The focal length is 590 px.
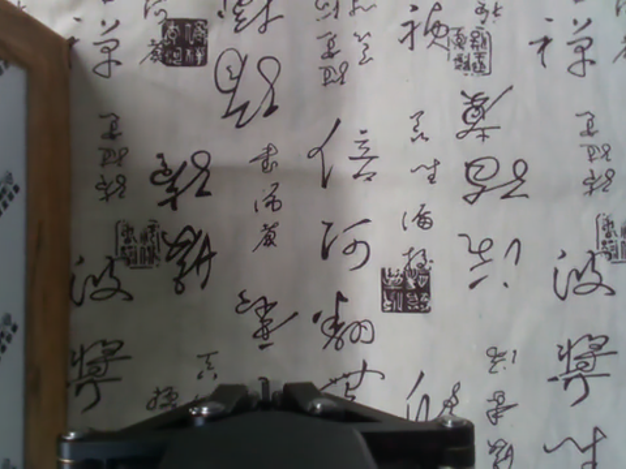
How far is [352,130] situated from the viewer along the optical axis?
0.378m

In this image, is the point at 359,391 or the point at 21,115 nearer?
the point at 21,115

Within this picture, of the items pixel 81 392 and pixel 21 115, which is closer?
pixel 21 115

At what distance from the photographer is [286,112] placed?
0.376 m

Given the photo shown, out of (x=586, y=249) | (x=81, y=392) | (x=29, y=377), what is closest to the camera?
(x=29, y=377)

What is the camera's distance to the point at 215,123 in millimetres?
373

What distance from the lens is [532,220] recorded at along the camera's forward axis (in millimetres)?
383

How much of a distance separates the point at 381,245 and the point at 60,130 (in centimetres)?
21.3

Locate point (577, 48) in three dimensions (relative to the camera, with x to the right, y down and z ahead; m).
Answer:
(0.169, -0.120, 0.391)

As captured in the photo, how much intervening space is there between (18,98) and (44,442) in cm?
20.2

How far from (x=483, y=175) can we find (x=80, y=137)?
10.11 inches

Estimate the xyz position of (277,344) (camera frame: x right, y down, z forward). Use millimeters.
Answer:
(-23, 69, 370)

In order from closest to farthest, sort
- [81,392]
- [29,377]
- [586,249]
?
1. [29,377]
2. [81,392]
3. [586,249]

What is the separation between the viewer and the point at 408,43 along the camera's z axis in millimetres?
384

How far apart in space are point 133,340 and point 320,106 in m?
0.190

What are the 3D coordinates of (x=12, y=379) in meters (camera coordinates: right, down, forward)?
(-0.167, 0.081, 0.321)

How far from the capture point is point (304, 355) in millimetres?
371

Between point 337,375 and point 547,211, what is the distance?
0.169 metres

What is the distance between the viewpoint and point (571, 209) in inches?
15.17

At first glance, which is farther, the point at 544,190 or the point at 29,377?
the point at 544,190

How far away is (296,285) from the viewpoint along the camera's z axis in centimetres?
37.2

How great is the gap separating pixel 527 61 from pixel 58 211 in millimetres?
311

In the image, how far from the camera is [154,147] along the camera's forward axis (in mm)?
369
